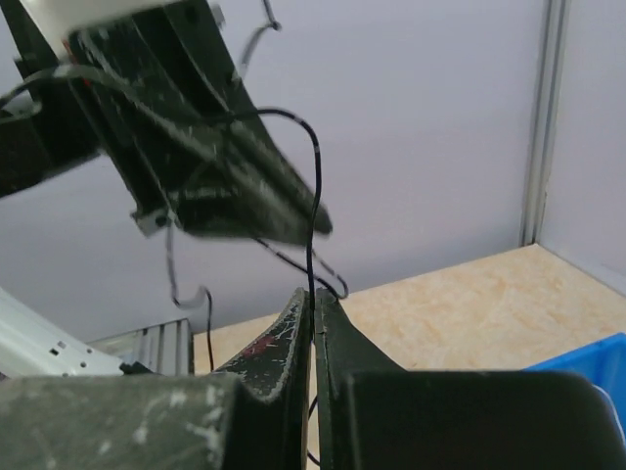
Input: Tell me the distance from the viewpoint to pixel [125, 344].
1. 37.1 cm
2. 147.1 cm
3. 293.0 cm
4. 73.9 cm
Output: 4
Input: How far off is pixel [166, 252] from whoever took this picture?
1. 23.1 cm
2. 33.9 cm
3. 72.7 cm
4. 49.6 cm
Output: 3
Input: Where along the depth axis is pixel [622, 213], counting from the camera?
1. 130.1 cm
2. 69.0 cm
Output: 2
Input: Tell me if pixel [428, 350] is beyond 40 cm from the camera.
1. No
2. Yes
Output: 2
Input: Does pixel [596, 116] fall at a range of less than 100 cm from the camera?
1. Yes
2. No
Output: 1
